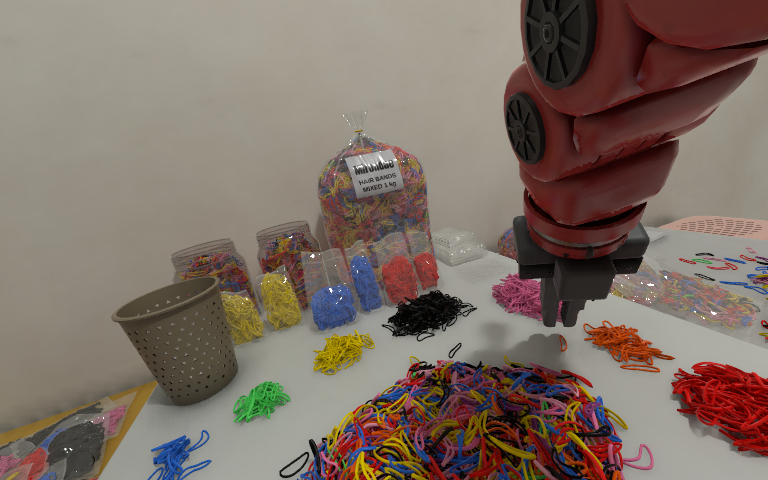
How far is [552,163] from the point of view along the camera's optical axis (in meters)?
0.15

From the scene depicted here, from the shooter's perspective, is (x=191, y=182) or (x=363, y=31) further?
(x=363, y=31)

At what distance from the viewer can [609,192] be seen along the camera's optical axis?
0.16 metres

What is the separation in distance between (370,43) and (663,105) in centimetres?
59.3

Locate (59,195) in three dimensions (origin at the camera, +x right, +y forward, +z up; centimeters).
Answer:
(-52.9, 48.6, 7.3)

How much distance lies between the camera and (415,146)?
0.66 meters

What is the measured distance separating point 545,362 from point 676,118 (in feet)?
0.83

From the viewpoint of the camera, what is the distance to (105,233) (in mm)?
514

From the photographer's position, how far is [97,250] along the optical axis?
51.5 cm

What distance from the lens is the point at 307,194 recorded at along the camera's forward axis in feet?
1.98

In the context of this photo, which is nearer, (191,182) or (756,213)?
(191,182)

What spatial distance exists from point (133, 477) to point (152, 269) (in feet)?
1.24

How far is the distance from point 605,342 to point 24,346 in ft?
2.85

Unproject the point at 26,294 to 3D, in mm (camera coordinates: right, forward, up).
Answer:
(-597, 497, -91)

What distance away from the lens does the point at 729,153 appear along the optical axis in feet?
3.26

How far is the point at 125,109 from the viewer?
0.49 meters

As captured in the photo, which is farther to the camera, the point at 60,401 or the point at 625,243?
the point at 60,401

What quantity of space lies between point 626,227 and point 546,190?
53 millimetres

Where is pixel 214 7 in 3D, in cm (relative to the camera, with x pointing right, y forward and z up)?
(-28.5, 50.1, 39.1)

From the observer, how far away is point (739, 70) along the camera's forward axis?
112mm

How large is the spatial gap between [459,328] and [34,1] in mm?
767

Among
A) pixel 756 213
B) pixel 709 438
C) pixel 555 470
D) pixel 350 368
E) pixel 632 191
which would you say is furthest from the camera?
pixel 756 213

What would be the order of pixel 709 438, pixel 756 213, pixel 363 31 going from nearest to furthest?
pixel 709 438
pixel 363 31
pixel 756 213
